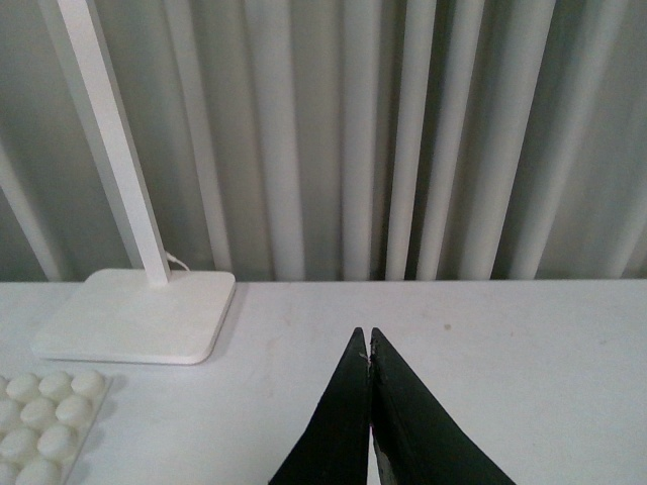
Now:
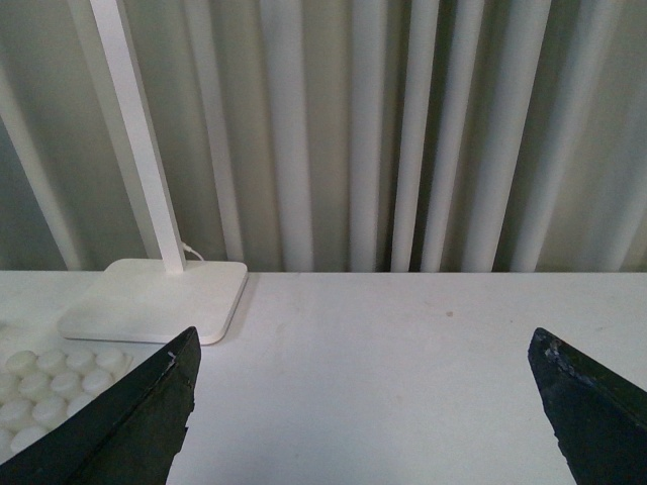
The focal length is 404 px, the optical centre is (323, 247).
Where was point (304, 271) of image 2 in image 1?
[295, 280]
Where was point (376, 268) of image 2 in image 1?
[370, 276]
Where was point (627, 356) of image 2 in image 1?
[633, 371]
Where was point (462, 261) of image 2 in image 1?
[460, 268]
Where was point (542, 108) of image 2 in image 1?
[544, 110]
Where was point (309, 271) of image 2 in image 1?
[301, 280]
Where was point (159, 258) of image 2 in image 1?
[141, 268]
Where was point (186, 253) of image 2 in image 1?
[170, 263]
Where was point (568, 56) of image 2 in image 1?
[572, 55]
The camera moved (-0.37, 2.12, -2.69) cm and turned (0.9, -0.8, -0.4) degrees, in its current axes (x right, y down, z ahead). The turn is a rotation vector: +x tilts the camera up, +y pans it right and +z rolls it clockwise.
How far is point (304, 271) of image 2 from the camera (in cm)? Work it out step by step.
In image 1: (295, 280)
Lens distortion: small
With the camera's turn undone = (295, 280) rotated by (-0.9, 0.8, 0.4) degrees = (300, 286)
Shift in y = 286 − 271 = 15 px
Pixels from centre = 286 − 247 = 39 px
Depth = (focal length × move down − pixels from centre × move ahead) ÷ shift = (404 × 2.12 − 39 × (-2.69)) ÷ 15 = (856.48 − (-104.91)) ÷ 15 = 961.39 ÷ 15 = 64.1 cm
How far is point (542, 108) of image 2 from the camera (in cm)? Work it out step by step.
In image 1: (544, 110)
Lens distortion: small
With the camera's turn undone = (544, 110) rotated by (-0.9, 0.8, 0.4) degrees = (551, 118)
Shift in y = 118 − 108 = 10 px
Pixels from centre = 118 − 247 = -129 px
Depth = (focal length × move down − pixels from centre × move ahead) ÷ shift = (404 × 2.12 − (-129) × (-2.69)) ÷ 10 = (856.48 − 347.01) ÷ 10 = 509.47 ÷ 10 = 50.9 cm
